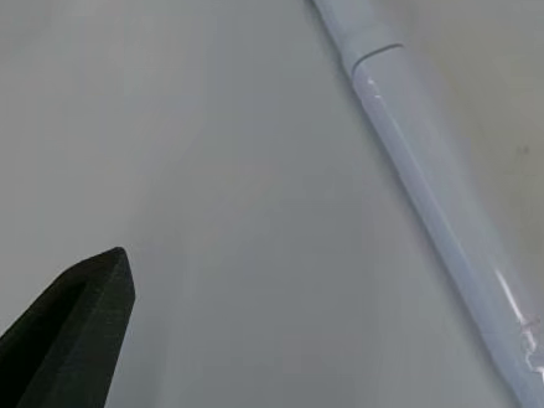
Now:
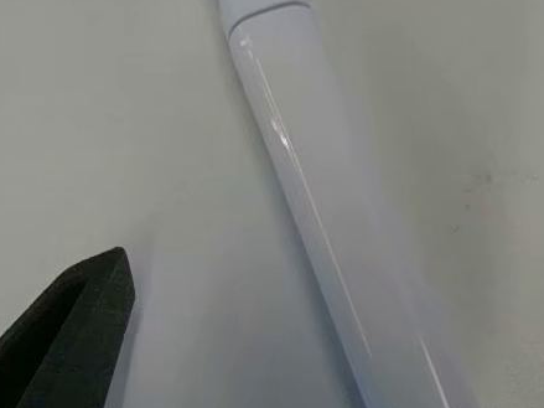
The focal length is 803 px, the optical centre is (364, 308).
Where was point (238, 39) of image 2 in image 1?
[362, 78]
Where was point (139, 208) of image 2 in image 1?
[289, 192]
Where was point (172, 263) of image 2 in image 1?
[317, 228]
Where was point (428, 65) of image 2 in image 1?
[474, 82]
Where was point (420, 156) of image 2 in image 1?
[475, 147]
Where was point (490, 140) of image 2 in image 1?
[521, 134]
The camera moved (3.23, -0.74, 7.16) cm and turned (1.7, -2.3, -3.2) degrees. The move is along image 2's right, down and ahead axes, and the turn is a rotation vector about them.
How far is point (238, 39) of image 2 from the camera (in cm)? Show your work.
Same point in image 1: (362, 78)
Lens distortion: small
With the camera's turn undone = (362, 78) rotated by (-1.7, 2.3, 3.2) degrees = (406, 104)
Disparity in x = 406 − 238 = 168 px
Pixels from centre = 406 − 364 = 42 px
Depth = (focal length × move right − pixels from centre × move ahead) ÷ disparity = (803 × 3.23 − 42 × 7.16) ÷ 168 = (2593.69 − 300.72) ÷ 168 = 2292.97 ÷ 168 = 13.6 cm
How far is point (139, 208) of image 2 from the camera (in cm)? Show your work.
Same point in image 1: (289, 192)
Lens distortion: small
With the camera's turn undone = (289, 192) rotated by (-1.7, 2.3, 3.2) degrees = (328, 213)
Disparity in x = 328 − 139 = 189 px
Pixels from centre = 328 − 364 = -36 px
Depth = (focal length × move right − pixels from centre × move ahead) ÷ disparity = (803 × 3.23 − (-36) × 7.16) ÷ 189 = (2593.69 − (-257.76)) ÷ 189 = 2851.45 ÷ 189 = 15.1 cm
